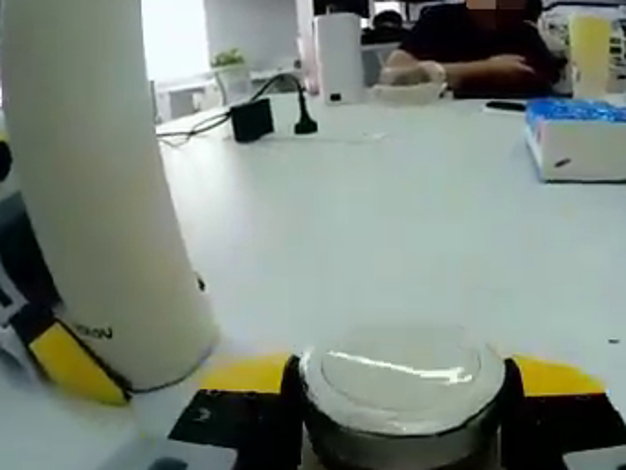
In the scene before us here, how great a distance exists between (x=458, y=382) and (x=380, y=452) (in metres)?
0.026

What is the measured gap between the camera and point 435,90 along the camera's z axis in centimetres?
72.2

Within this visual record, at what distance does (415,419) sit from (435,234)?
17.7 centimetres

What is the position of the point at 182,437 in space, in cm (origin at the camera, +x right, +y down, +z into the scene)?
(-3.1, 4.6, 7.6)

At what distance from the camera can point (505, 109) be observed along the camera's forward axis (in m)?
0.544

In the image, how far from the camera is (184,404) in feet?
0.471

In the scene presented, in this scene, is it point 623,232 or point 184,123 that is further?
point 184,123

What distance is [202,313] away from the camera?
171 mm

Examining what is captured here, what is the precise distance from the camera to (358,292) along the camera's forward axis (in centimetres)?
19.9

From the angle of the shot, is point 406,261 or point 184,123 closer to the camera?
point 406,261

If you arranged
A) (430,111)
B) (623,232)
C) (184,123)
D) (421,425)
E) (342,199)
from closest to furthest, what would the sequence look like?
(421,425)
(623,232)
(342,199)
(430,111)
(184,123)

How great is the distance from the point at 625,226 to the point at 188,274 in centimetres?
26.0

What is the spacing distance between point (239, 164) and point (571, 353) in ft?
1.393

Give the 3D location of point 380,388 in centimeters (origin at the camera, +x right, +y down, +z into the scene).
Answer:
(1.5, 3.9, 9.0)

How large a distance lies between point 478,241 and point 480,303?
0.063 m

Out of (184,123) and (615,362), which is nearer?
(615,362)

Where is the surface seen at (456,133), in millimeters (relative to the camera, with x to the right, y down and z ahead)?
(187, -134, 472)

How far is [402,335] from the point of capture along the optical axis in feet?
0.355

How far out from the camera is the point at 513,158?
35.6 cm

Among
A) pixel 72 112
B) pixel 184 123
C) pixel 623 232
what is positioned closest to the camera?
pixel 72 112

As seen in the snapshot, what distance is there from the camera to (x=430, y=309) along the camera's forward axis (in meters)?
0.175

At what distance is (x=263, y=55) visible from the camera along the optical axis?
589.0 centimetres

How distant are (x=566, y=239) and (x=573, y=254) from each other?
20 mm
